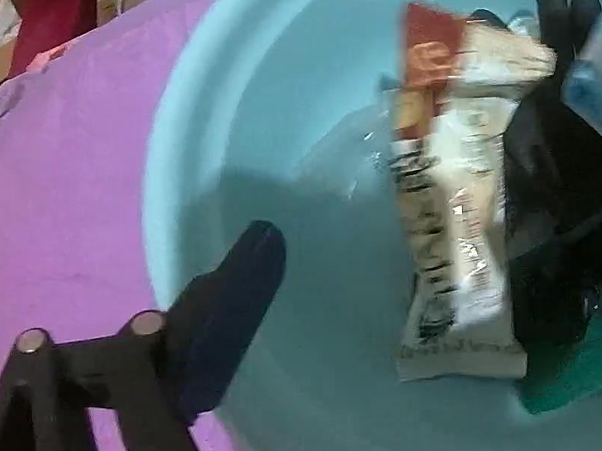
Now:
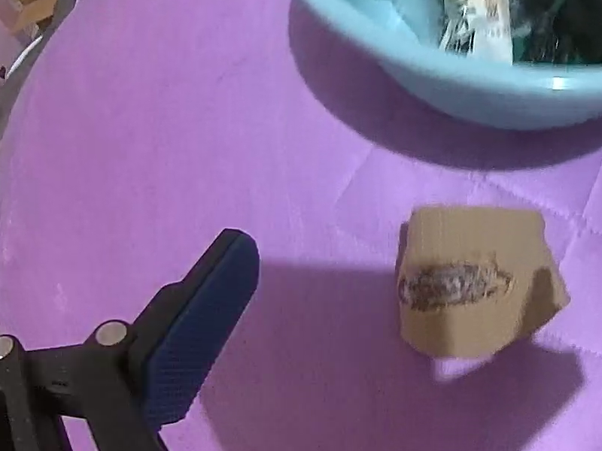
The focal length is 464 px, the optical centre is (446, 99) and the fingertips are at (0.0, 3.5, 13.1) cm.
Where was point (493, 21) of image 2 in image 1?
[482, 291]
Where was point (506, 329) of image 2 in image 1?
out of view
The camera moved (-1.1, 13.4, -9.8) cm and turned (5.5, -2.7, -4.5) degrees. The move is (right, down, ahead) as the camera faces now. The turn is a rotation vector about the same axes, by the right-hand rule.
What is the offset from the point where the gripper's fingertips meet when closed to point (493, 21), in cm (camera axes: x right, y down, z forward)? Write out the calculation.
Same point in image 1: (482, 291)
Lens distortion: large, but it has little effect on this depth
Without the rotation = (482, 291) rotated by (-5.5, 2.7, 4.5) degrees = (488, 350)
Shift in y = 350 - 21 = 329 px
Pixels from centre = 350 - 99 = 251 px
Depth = (focal length * move down - pixels from centre * move ahead) / shift = (464 * 13.4 - 251 * (-9.8)) / 329 = (6217.6 - (-2459.8)) / 329 = 8677.4 / 329 = 26.4 cm
Right of the camera = (x - centre x) * depth / focal length = (493 - 446) * 26.4 / 464 = 2.7 cm
Down from the camera = (y - centre y) * depth / focal length = (21 - 99) * 26.4 / 464 = -4.4 cm
From the fingertips = (right, down, depth) - fingertips = (2.7, -4.4, 26.4) - (0.0, 3.5, 13.1) = (2.7, -7.9, 13.3) cm
If I closed now, would that point be between the fingertips? no
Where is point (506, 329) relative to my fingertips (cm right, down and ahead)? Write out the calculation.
Same point in image 1: out of view, so can't triangulate
Depth ~ 17.2 cm
Right of the camera ~ 2.5 cm
Down from the camera ~ 9.4 cm
From the fingertips = (right, down, depth) - fingertips = (2.5, 9.4, 17.2) - (0.0, 3.5, 13.1) = (2.5, 5.9, 4.1) cm
If I closed now, would that point be between the fingertips? no
